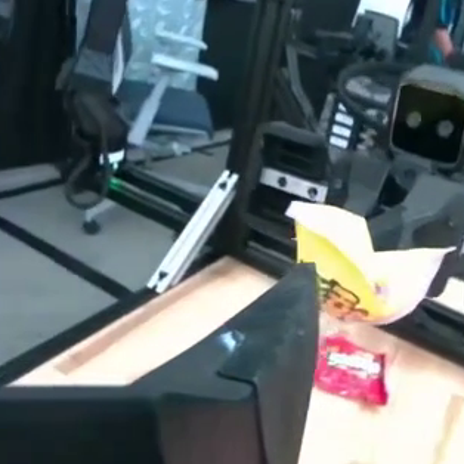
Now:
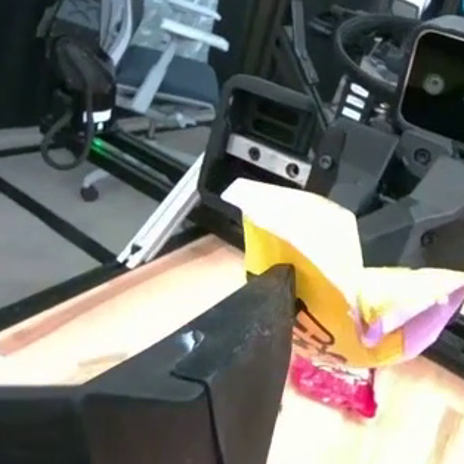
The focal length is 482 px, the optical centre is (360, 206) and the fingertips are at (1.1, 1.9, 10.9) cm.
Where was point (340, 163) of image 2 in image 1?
[349, 184]
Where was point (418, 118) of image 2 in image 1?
[406, 146]
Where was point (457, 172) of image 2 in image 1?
[434, 184]
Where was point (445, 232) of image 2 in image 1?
[429, 228]
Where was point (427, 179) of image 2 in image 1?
[413, 191]
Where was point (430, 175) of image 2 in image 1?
[415, 187]
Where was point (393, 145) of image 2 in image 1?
[388, 168]
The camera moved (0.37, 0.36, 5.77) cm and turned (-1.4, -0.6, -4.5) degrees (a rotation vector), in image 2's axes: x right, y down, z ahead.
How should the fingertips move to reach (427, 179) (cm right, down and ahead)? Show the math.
In image 1: (413, 191)
Lens distortion: small
Without the rotation = (413, 191) rotated by (1.4, 0.6, 4.5) degrees = (420, 184)
Shift in x = 420 − 427 = -7 px, too small to triangulate
Depth ≈ 16.8 cm
Right of the camera = (x − centre x) × depth ÷ focal length = (427 − 360) × 16.8 ÷ 482 = 2.3 cm
Down from the camera = (y − centre y) × depth ÷ focal length = (179 − 206) × 16.8 ÷ 482 = -0.9 cm
From the fingertips = (right, down, depth) − fingertips = (2.3, -0.9, 16.8) − (1.1, 1.9, 10.9) = (1.2, -2.8, 5.9) cm
Is that point where the fingertips would close? no
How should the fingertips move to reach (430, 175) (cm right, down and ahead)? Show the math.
In image 1: (415, 187)
Lens distortion: small
Without the rotation = (415, 187) rotated by (1.4, 0.6, 4.5) degrees = (422, 180)
Shift in x = 422 − 430 = -8 px, too small to triangulate
Depth ≈ 16.9 cm
Right of the camera = (x − centre x) × depth ÷ focal length = (430 − 360) × 16.9 ÷ 482 = 2.5 cm
Down from the camera = (y − centre y) × depth ÷ focal length = (175 − 206) × 16.9 ÷ 482 = -1.1 cm
From the fingertips = (right, down, depth) − fingertips = (2.5, -1.1, 16.9) − (1.1, 1.9, 10.9) = (1.4, -3.0, 6.0) cm
Is that point where the fingertips would close? no
